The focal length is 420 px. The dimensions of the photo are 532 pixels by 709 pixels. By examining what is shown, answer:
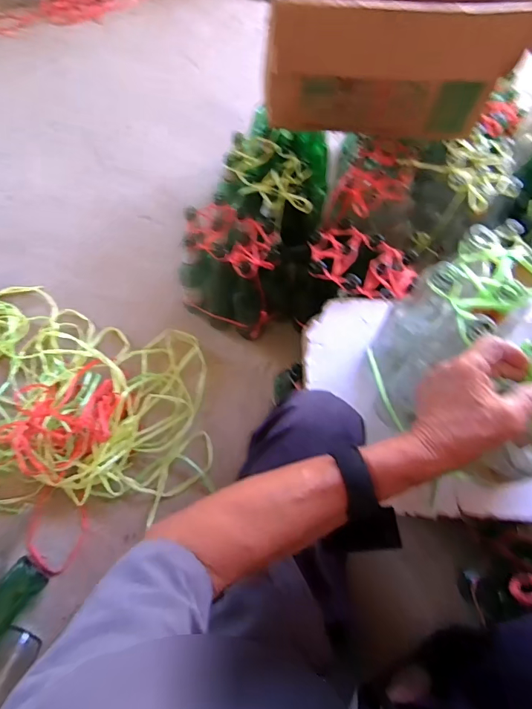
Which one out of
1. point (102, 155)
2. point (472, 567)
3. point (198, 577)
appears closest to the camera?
point (198, 577)

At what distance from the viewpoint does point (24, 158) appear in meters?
1.19

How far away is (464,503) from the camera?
2.016ft

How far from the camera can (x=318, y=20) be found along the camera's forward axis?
0.62 metres

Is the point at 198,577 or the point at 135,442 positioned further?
the point at 135,442

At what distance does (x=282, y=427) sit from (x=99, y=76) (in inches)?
57.47

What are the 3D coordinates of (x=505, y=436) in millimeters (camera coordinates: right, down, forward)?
(190, 61, 359)

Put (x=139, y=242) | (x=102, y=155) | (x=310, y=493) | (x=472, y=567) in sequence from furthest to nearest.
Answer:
(x=102, y=155) → (x=139, y=242) → (x=472, y=567) → (x=310, y=493)

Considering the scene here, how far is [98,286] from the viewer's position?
3.357 feet

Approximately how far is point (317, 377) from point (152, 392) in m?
0.41

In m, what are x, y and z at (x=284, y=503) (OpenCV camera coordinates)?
(0.014, 0.114, 0.360)

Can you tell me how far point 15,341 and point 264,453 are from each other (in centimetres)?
73.5

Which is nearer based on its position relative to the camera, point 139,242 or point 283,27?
point 283,27

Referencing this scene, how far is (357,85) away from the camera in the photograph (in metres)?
0.75

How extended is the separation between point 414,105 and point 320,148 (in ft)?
0.85

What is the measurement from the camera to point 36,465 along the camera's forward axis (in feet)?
2.67

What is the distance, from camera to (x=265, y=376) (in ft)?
3.10

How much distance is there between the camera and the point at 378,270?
2.478 ft

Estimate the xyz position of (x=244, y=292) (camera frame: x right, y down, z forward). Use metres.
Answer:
(-0.043, -0.126, 0.792)

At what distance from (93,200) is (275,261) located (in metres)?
0.69

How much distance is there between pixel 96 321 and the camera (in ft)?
3.31

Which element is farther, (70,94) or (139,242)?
(70,94)

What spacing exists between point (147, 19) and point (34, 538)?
5.591ft
